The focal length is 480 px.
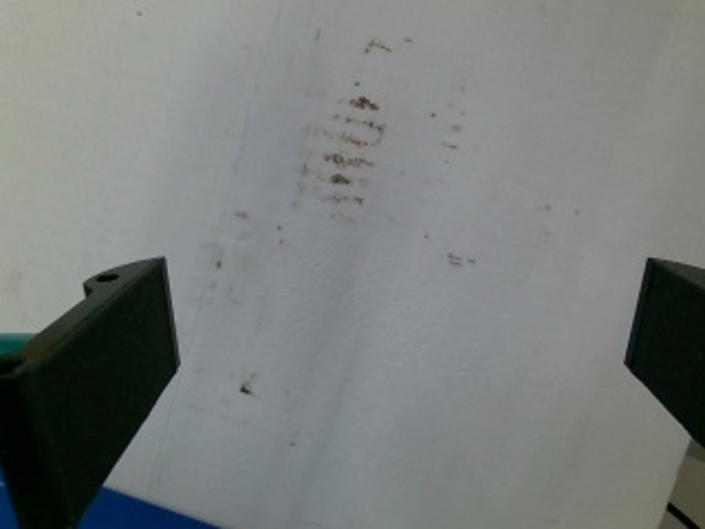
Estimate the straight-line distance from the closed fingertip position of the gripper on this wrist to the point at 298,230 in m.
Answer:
0.17

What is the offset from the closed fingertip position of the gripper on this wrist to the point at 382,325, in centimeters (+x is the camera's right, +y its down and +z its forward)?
(0.6, 2.8, 16.5)

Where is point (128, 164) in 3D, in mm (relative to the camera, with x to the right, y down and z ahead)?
(-131, -59, 282)

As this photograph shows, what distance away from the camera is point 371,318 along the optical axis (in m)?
0.28

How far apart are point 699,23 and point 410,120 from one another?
16.9cm

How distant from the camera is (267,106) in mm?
276

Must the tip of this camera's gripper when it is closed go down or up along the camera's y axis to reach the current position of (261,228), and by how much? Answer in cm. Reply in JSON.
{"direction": "up", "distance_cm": 2.9}

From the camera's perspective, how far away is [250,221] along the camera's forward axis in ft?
0.92

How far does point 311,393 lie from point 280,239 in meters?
0.09

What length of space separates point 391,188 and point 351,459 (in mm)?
161

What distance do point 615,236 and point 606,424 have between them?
10.9cm

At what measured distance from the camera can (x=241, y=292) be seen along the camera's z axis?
0.28 m

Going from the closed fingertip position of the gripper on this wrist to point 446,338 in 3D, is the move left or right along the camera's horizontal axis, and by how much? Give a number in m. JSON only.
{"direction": "right", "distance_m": 0.043}

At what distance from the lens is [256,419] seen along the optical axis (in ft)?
0.94

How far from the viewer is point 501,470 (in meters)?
0.28

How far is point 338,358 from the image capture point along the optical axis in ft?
0.92

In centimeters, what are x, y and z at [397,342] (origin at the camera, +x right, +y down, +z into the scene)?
(2.6, 4.5, 27.8)

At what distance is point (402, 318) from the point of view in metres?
0.28

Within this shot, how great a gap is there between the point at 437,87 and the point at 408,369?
0.16 metres

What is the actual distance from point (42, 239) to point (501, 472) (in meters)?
0.30

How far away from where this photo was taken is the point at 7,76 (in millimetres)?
283

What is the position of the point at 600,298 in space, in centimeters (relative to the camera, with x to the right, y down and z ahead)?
(14.2, 2.0, 27.0)
